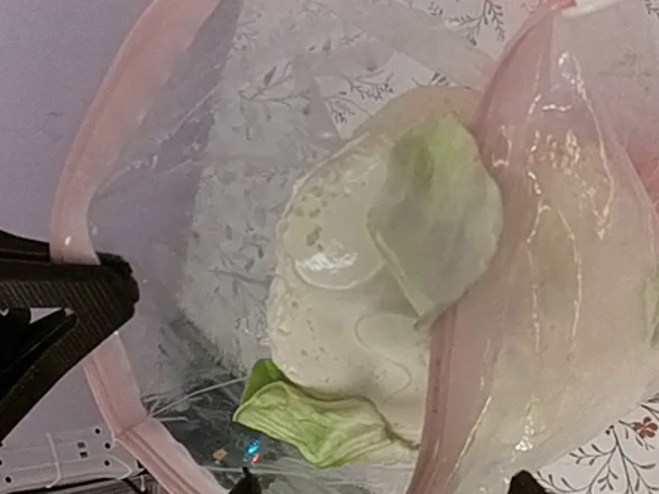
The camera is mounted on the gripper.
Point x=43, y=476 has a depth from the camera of 41.6cm.
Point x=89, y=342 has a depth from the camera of 12.6cm.
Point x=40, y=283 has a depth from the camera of 11.3cm.
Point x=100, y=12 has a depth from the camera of 54.8cm.
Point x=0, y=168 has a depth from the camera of 53.3cm.
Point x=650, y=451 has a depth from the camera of 26.4cm.
